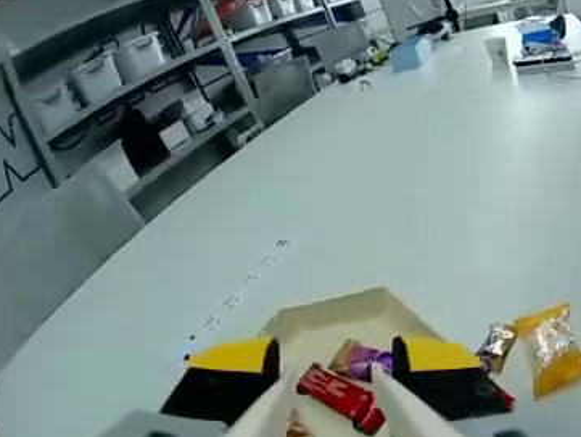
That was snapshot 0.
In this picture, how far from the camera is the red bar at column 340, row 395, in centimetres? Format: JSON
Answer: {"result_cm": 24.6}
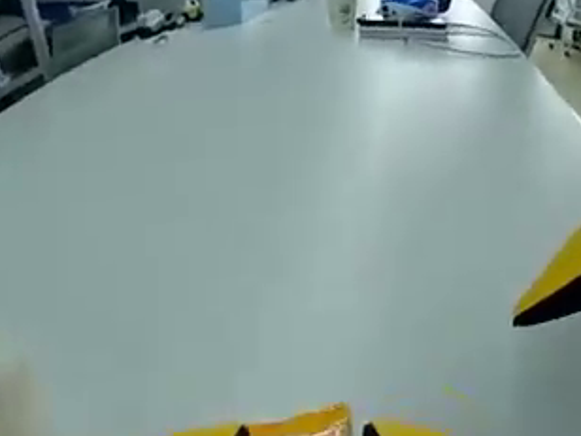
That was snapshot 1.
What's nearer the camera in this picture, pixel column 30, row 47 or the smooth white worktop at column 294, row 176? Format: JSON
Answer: {"result": "smooth white worktop at column 294, row 176"}
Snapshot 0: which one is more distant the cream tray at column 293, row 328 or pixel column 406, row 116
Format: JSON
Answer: {"result": "pixel column 406, row 116"}
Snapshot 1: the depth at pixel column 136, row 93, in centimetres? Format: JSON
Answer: {"result_cm": 59.5}
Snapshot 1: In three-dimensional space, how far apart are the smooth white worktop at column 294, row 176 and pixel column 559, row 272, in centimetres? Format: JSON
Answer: {"result_cm": 21.3}
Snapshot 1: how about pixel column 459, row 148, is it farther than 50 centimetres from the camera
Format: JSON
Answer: {"result": false}
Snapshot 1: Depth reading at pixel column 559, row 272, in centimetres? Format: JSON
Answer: {"result_cm": 12.1}
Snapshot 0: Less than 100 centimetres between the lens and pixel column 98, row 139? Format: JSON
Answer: {"result": false}
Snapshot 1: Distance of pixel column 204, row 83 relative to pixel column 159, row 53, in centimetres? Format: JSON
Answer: {"result_cm": 41.7}
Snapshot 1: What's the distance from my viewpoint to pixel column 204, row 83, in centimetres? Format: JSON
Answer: {"result_cm": 55.8}
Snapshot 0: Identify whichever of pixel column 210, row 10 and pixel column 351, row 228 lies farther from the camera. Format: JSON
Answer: {"result": "pixel column 210, row 10"}
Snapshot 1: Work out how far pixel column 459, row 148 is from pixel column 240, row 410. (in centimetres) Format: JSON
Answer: {"result_cm": 26.7}
